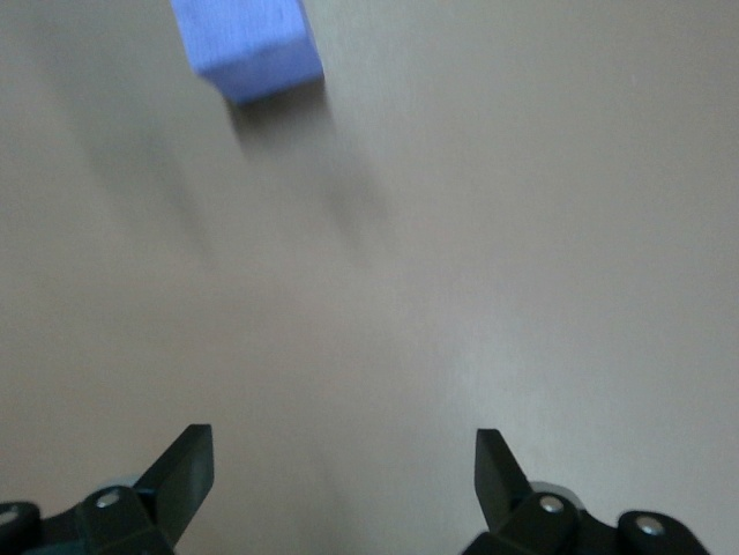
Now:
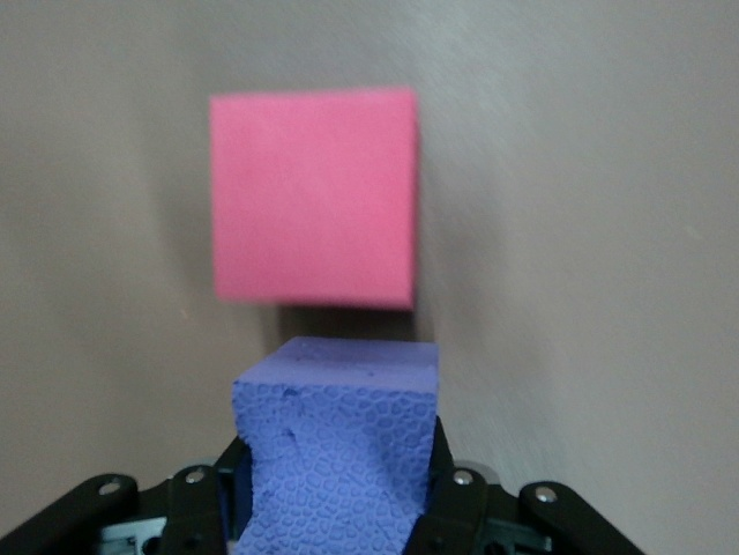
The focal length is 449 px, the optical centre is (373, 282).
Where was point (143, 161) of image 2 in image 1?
out of view
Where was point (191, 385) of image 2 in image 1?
[152, 105]
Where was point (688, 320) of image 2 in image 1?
out of view
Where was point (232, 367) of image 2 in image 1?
[180, 81]
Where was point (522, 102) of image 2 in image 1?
out of view
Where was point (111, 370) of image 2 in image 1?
[89, 113]
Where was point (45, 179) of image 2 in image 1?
out of view
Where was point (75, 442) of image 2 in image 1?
[74, 181]
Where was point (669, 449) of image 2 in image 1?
[485, 51]
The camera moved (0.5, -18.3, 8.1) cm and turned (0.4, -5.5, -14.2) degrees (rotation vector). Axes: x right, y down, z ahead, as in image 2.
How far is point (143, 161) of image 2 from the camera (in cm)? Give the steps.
Same point in image 1: out of view, so can't triangulate
Depth by eye ≈ 19.7 cm
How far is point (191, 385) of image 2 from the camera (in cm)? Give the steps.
Same point in image 1: (152, 105)
Lens distortion: small
Corrected for the turn = (152, 105) rotated by (-0.4, 5.5, 14.2) degrees = (250, 73)
Shift in y = 73 − 385 = -312 px
Pixels from centre = 73 − 282 = -209 px
Depth = (focal length × move down − pixels from centre × move ahead) ÷ shift = (449 × (-18.3) − (-209) × 8.1) ÷ (-312) = (-8216.7 − (-1692.9)) ÷ (-312) = -6523.8 ÷ (-312) = 20.9 cm
